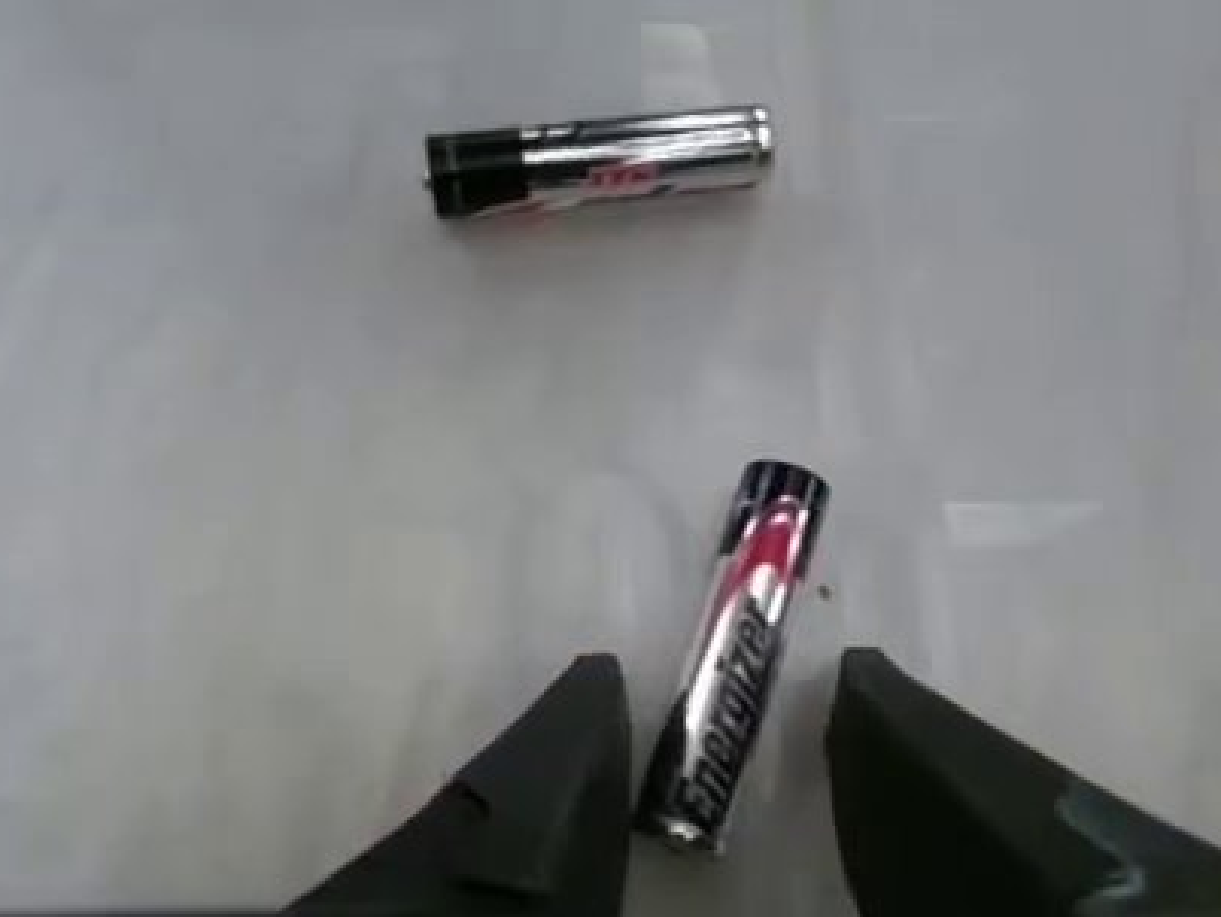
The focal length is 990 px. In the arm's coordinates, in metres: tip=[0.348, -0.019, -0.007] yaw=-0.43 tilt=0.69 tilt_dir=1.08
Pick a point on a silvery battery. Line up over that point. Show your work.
Silvery battery: pixel (772, 529)
Where the gripper would land: (735, 716)
Error right in the image ≈ 0.004 m
Error up in the image ≈ 0.020 m
Image right, in the arm's axes = (cos(yaw), sin(yaw)) = (cos(-0.43), sin(-0.43)) = (0.909, -0.417)
Image up, in the arm's axes = (-sin(yaw), cos(yaw)) = (0.417, 0.909)
Move = error right · image right + error up · image up = 0.004 · (0.909, -0.417) + 0.020 · (0.417, 0.909) = (0.012, 0.017) m
Goal = tip + move = (0.348, -0.019) + (0.012, 0.017) = (0.360, -0.002) m
Distance to move = √(0.012² + 0.017²) = 0.021 m
Lined up to begin with (within 0.02 m)? 0.021 ≥ 0.02, so no
